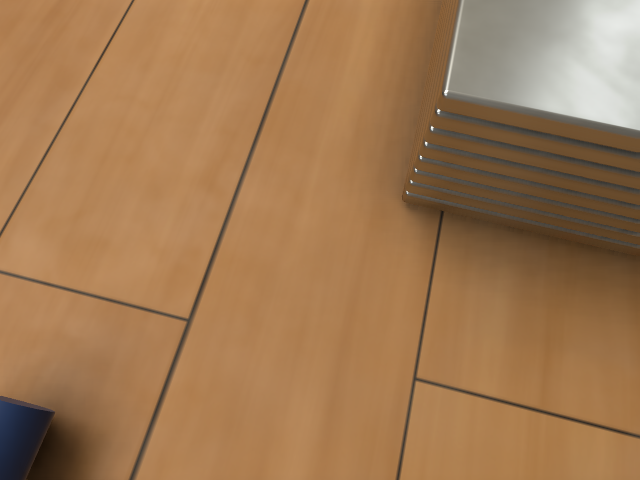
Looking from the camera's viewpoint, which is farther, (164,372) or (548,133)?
(164,372)

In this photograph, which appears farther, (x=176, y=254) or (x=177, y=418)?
(x=176, y=254)

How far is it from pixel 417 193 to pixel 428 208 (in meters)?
0.02

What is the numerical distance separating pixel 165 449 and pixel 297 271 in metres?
0.11

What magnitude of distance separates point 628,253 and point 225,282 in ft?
0.74

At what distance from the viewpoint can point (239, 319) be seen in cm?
25.6

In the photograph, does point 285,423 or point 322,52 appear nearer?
point 285,423

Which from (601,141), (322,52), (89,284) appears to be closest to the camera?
(601,141)

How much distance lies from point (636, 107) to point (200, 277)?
21.9 cm

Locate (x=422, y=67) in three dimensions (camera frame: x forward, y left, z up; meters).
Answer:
(0.328, -0.069, 0.117)

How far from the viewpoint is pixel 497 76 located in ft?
0.66

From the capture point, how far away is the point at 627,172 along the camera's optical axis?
0.21 meters

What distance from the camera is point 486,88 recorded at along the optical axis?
20.0 cm

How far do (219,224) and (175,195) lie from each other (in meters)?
0.03

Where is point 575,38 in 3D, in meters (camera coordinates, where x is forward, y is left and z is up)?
(0.212, -0.112, 0.088)

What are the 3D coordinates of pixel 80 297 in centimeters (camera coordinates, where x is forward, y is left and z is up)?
(25.9, 12.8, -3.1)

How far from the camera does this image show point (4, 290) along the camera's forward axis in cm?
25.9

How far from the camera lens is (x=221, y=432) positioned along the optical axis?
0.23 m

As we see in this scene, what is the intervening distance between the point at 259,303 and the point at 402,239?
0.09 metres

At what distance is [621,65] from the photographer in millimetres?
206

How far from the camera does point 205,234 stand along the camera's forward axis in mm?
275

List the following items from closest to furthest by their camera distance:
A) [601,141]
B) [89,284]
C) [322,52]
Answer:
[601,141], [89,284], [322,52]

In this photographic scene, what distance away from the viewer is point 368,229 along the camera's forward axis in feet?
0.91
